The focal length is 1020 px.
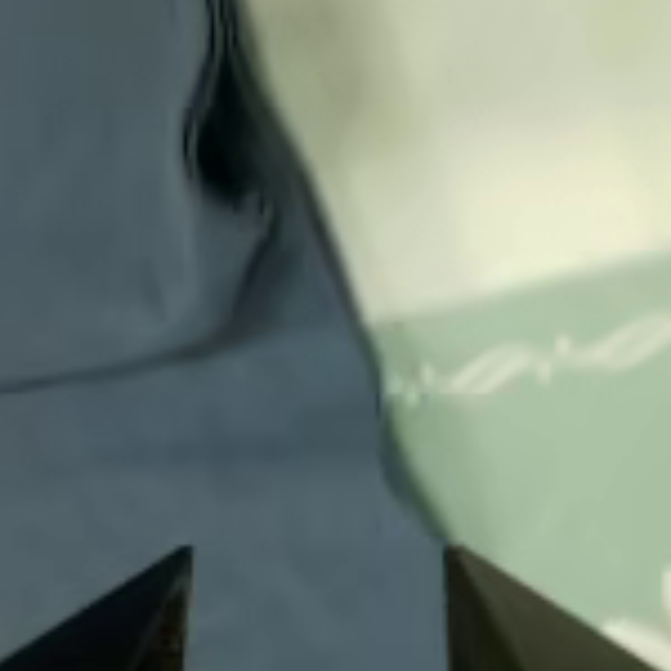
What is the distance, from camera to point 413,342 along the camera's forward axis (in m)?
0.28

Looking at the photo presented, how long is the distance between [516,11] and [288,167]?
0.07 metres

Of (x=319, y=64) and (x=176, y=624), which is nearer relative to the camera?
(x=176, y=624)

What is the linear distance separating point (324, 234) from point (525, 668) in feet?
0.53

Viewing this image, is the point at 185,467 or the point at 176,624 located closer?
the point at 176,624

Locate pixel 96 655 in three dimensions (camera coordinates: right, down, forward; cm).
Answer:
(-3.3, 4.4, 13.9)

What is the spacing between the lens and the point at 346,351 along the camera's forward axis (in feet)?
0.96

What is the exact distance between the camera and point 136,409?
0.33 meters

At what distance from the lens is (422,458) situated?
0.29m

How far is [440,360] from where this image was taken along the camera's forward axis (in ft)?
0.92

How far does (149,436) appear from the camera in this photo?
0.33m

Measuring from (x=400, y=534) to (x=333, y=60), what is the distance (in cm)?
13.9

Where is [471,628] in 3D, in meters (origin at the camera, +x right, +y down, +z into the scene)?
(0.023, 0.050, 0.174)

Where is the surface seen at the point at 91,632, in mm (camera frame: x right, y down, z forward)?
(-35, 43, 147)

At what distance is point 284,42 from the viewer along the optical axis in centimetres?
27.0

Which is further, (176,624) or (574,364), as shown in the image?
(574,364)

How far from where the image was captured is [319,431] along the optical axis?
307mm

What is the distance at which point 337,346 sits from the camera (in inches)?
11.59

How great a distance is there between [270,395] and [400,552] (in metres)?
0.06

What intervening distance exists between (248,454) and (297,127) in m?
0.10

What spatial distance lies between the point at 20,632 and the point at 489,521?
192 millimetres
